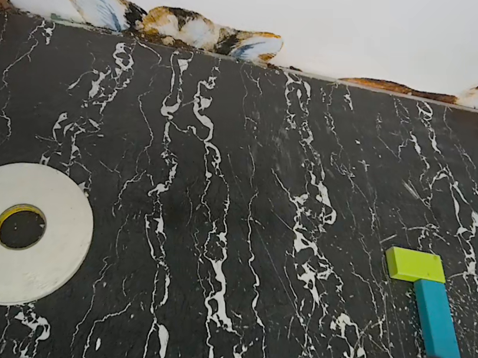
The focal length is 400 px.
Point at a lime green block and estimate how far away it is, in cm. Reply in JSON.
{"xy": [413, 265], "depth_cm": 42.9}
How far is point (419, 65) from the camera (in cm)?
58.7
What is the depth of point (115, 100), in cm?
45.7
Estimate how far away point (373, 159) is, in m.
0.514
